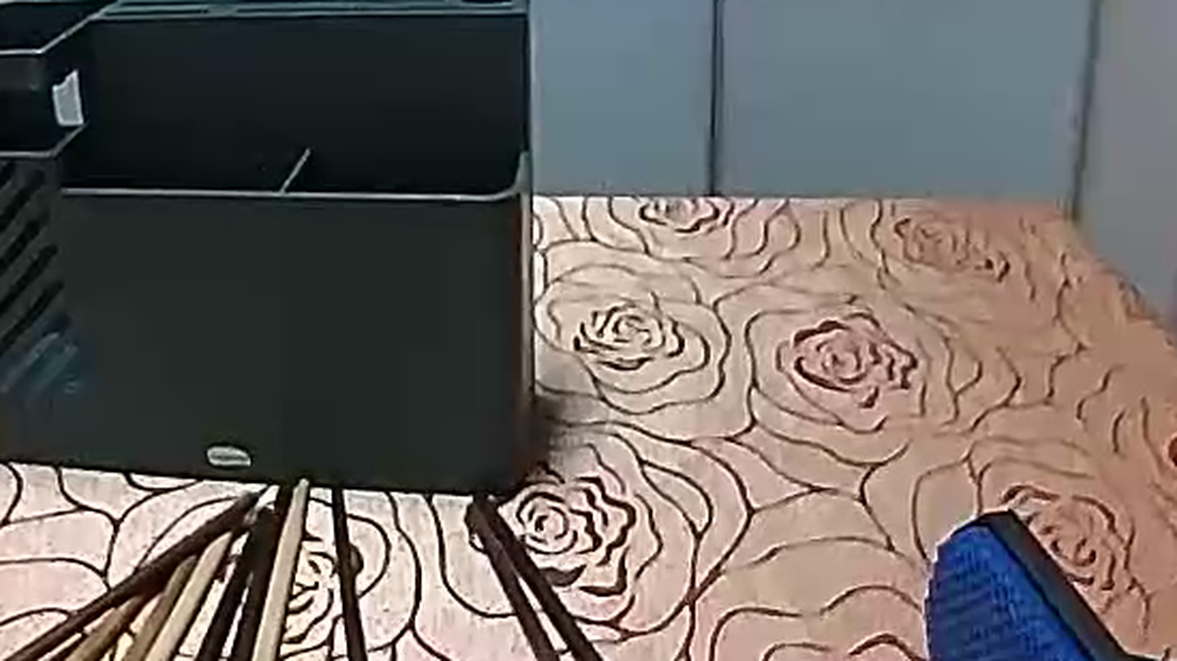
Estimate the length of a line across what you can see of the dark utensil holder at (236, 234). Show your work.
Real size ≈ 16.9 cm
Edges: (221, 1), (226, 473)
Size in pixels = √((226 − 221)² + (473 − 1)²) = 472 px
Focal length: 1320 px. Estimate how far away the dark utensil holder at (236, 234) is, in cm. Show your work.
Depth = focal length × real size / size in pixels = 1320 × 16.9 / 472 = 47.3 cm
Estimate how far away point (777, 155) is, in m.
1.265
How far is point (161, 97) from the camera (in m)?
0.467
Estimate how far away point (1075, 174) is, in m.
1.207
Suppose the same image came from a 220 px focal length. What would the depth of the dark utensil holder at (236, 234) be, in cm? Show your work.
Depth = focal length × real size / size in pixels = 220 × 16.9 / 472 = 7.9 cm
